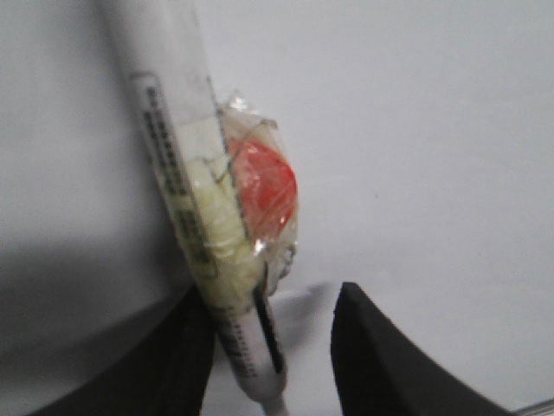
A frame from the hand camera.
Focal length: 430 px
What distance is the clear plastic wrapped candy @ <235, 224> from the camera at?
8.6 centimeters
